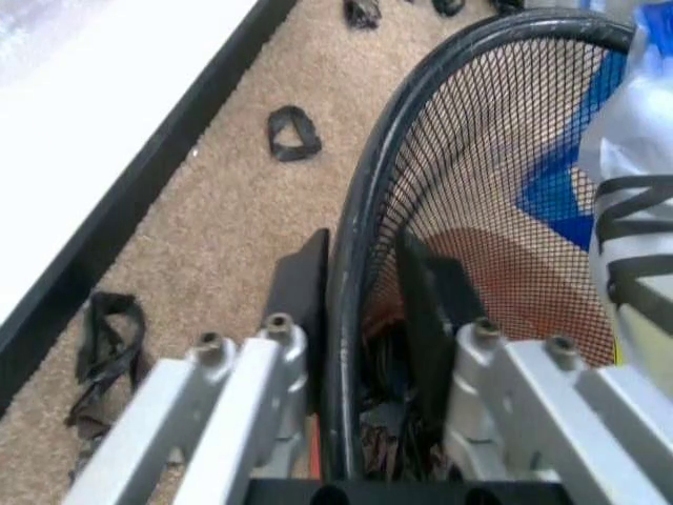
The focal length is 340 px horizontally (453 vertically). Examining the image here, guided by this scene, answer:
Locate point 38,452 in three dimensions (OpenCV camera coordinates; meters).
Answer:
(-0.238, 0.119, 0.271)

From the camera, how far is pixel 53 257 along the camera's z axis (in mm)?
274

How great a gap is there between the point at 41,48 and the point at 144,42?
3.27 inches

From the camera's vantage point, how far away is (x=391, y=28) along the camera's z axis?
1.693ft

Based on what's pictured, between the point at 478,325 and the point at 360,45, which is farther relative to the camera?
the point at 360,45

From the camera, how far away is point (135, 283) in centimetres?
33.1

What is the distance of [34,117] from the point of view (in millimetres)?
220

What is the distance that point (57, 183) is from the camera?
0.254 metres

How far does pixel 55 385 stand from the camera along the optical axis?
28.7 centimetres

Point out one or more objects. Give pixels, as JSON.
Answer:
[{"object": "bag", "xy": [631, 137]}]

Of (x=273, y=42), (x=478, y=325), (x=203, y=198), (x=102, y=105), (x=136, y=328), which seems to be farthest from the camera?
(x=273, y=42)

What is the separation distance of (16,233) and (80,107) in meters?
0.079

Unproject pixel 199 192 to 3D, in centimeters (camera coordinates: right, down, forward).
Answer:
(-15.0, -5.1, 37.4)

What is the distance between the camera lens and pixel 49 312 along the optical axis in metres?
0.284

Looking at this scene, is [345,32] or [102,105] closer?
[102,105]

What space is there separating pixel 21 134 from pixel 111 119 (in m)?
0.069

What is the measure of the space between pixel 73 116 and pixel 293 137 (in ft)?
0.743

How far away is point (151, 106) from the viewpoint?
1.032ft
